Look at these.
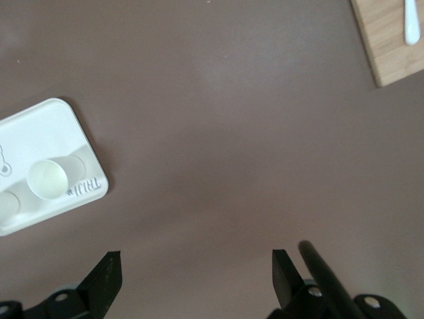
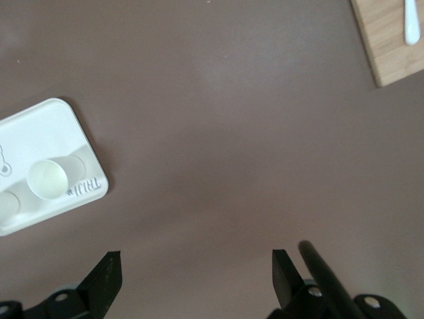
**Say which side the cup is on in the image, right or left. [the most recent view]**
left

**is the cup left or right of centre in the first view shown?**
left

